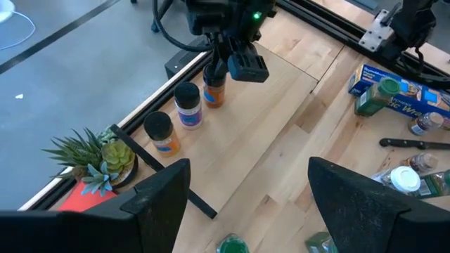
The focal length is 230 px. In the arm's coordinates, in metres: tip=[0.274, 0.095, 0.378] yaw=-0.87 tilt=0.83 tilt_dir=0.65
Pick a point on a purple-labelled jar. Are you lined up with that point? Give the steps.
Purple-labelled jar: pixel (188, 105)
Going straight down, the gripper lands at: (222, 227)
Gap right in the image ≈ -0.066 m
Gap up in the image ≈ 0.182 m
Image right, in the arm's axes = (cos(yaw), sin(yaw)) = (cos(-0.87), sin(-0.87)) = (0.645, -0.764)
Image up, in the arm's axes = (-sin(yaw), cos(yaw)) = (0.764, 0.645)
Move = gap right × image right + gap up × image up = -0.066 × (0.645, -0.764) + 0.182 × (0.764, 0.645) = (0.096, 0.168) m
Goal = tip + move = (0.274, 0.095) + (0.096, 0.168) = (0.370, 0.263) m
Distance to move = √(0.096² + 0.168²) = 0.193 m
Lined up (within 0.02 m)? 0.193 ≥ 0.02, so no
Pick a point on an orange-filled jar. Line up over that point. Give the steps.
Orange-filled jar: pixel (163, 133)
Going straight down, the gripper lands at: (222, 227)
Gap right in the image ≈ -0.100 m
Gap up in the image ≈ 0.126 m
Image right, in the arm's axes = (cos(yaw), sin(yaw)) = (cos(-0.87), sin(-0.87)) = (0.645, -0.764)
Image up, in the arm's axes = (-sin(yaw), cos(yaw)) = (0.764, 0.645)
Move = gap right × image right + gap up × image up = -0.100 × (0.645, -0.764) + 0.126 × (0.764, 0.645) = (0.032, 0.158) m
Goal = tip + move = (0.274, 0.095) + (0.032, 0.158) = (0.306, 0.253) m
Distance to move = √(0.032² + 0.158²) = 0.161 m
Lined up before moving (within 0.02 m)? 0.161 ≥ 0.02, so no
